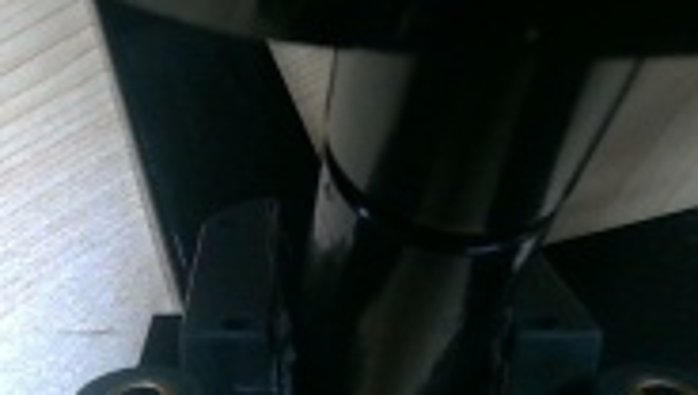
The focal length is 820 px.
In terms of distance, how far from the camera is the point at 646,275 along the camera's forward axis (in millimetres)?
134

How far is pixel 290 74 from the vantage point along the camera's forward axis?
15.5cm

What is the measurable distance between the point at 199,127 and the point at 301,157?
0.061 feet

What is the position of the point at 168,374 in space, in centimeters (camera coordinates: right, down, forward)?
(-1.7, 1.7, 7.7)

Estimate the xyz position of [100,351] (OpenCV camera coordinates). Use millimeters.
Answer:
(-39, 24, 124)

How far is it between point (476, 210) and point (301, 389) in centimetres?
3.4

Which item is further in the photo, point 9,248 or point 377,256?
point 9,248

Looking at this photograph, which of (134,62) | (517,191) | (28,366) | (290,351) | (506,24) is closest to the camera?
(506,24)

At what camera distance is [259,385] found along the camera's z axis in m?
0.08

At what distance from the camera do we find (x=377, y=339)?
0.258 ft

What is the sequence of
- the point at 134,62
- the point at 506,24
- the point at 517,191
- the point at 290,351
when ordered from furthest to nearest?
1. the point at 134,62
2. the point at 290,351
3. the point at 517,191
4. the point at 506,24

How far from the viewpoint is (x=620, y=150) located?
0.515 feet

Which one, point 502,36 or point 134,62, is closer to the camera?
point 502,36

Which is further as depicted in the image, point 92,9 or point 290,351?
point 92,9

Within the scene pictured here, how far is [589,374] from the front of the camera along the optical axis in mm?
81

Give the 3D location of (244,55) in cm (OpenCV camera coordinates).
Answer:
(-2.0, -2.6, 15.6)

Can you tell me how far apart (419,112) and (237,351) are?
0.03 meters

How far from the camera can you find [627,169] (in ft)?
0.50

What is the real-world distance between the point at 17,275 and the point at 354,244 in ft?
0.26

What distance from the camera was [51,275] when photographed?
0.13 m

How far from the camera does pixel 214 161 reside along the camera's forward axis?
0.14 metres
